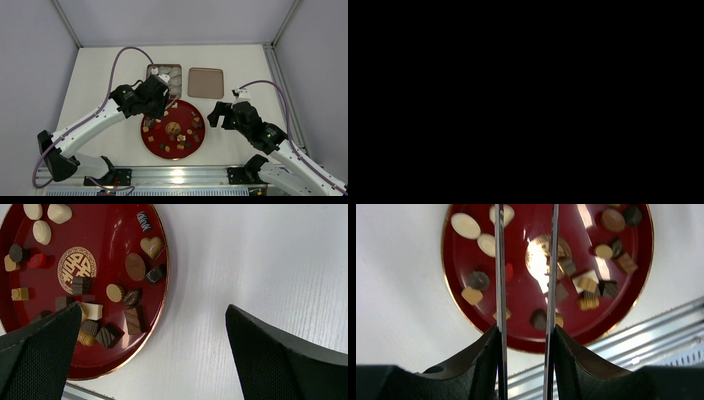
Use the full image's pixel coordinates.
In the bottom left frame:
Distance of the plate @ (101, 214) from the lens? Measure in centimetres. 33.7 centimetres.
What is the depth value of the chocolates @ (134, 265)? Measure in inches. The chocolates @ (134, 265) sits about 11.7 inches away.
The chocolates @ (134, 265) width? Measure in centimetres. roughly 2.5 centimetres
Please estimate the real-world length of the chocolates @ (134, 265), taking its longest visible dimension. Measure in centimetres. close to 3.5 centimetres
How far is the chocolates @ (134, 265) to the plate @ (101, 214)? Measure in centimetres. approx 10.0 centimetres
